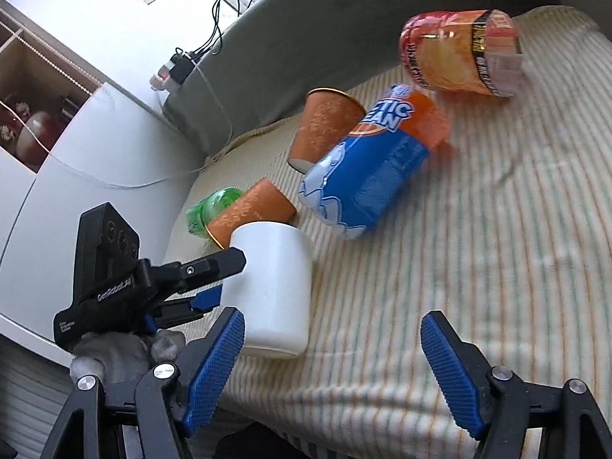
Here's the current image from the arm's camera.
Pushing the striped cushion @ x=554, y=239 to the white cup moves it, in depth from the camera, farther
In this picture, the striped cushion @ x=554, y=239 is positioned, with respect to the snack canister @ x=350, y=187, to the right.
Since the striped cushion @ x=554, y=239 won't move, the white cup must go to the right in the image to meet it.
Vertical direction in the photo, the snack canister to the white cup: down.
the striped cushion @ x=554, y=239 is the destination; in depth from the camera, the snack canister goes closer
